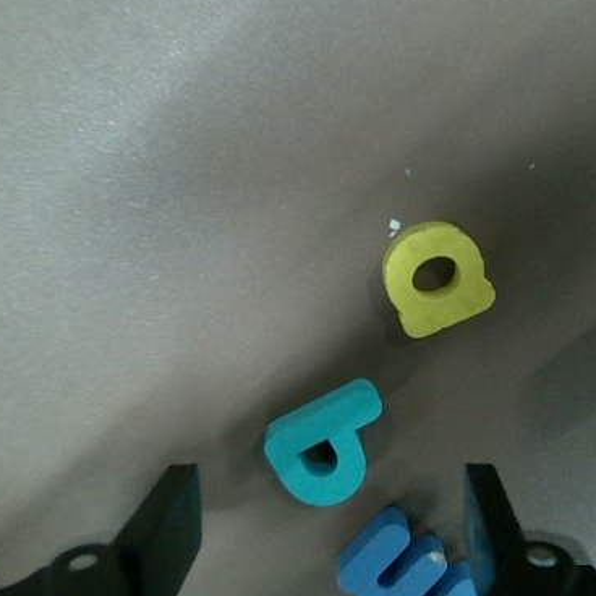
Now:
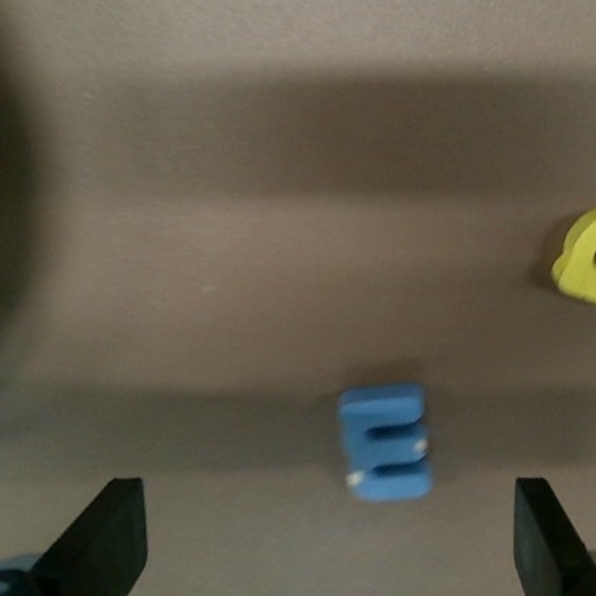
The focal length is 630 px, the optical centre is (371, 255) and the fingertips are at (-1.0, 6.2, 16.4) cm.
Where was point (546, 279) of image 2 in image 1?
[399, 335]
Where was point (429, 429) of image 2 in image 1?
[434, 534]
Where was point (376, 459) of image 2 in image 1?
out of view
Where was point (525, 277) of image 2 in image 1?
[384, 341]
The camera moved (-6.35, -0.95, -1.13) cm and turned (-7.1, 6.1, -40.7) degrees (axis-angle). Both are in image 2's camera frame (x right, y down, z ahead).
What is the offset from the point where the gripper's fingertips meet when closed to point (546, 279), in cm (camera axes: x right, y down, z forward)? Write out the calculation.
Same point in image 1: (399, 335)
Lens distortion: small
Corrected for the turn = (399, 335) rotated by (7.1, -6.1, 40.7) degrees = (305, 239)
Parallax in x = 305 - 546 = -241 px
Pixels from centre = 305 - 371 = -66 px
Depth = (focal length × move right - pixels from centre × move ahead) / parallax = (630 × (-6.35) - (-66) × (-1.13)) / (-241) = (-4000.5 - 74.58) / (-241) = -4075.08 / (-241) = 16.9 cm
Right of the camera = (x - centre x) × depth / focal length = (546 - 371) × 16.9 / 630 = 4.7 cm
Down from the camera = (y - centre y) × depth / focal length = (279 - 255) × 16.9 / 630 = 0.6 cm
Offset = (right, down, depth) - fingertips = (4.7, 0.6, 16.9) - (-1.0, 6.2, 16.4) = (5.7, -5.6, 0.5) cm
Between the fingers? no
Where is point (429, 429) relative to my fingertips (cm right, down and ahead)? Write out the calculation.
Same point in image 1: (434, 534)
Lens distortion: small
Corrected for the turn = (434, 534) rotated by (7.1, -6.1, 40.7) degrees = (207, 406)
Parallax in x = 207 - 429 = -222 px
Pixels from centre = 207 - 371 = -164 px
Depth = (focal length × move right - pixels from centre × move ahead) / parallax = (630 × (-6.35) - (-164) × (-1.13)) / (-222) = (-4000.5 - 185.32) / (-222) = -4185.82 / (-222) = 18.9 cm
Right of the camera = (x - centre x) × depth / focal length = (429 - 371) × 18.9 / 630 = 1.7 cm
Down from the camera = (y - centre y) × depth / focal length = (429 - 255) × 18.9 / 630 = 5.2 cm
Offset = (right, down, depth) - fingertips = (1.7, 5.2, 18.9) - (-1.0, 6.2, 16.4) = (2.7, -1.0, 2.5) cm
Between the fingers? no
